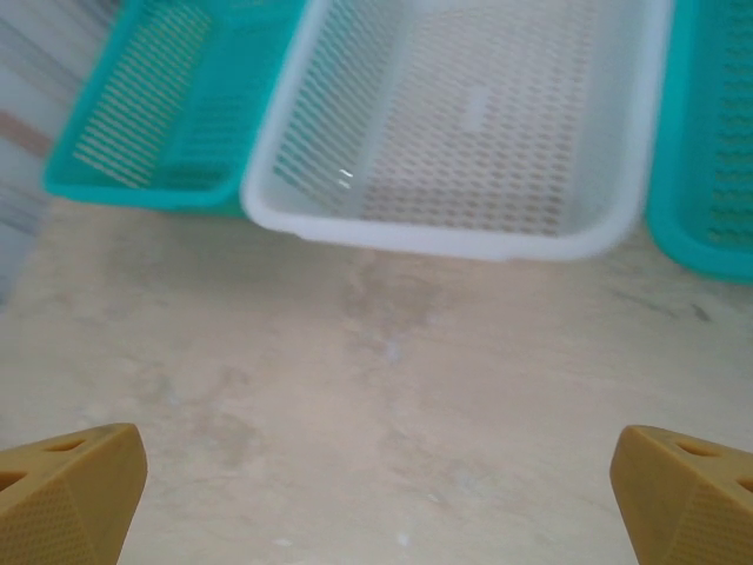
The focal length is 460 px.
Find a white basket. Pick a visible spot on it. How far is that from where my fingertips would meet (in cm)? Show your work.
Where the fingertips would meet: at (377, 446), depth ≈ 9.4 cm
White basket: at (461, 128), depth ≈ 41.5 cm
Ahead = object depth - fingertip depth = 41.5 - 9.4 = 32.1 cm
Right of the fingertips ≈ 7.8 cm
Down from the fingertips ≈ -16.9 cm
Straight-line distance = √(ahead² + right² + down²) = √(32.1² + 7.8² + (-16.9)²) = 37.1 cm
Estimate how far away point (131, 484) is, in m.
0.09
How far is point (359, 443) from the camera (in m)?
0.36
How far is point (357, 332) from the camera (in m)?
0.39
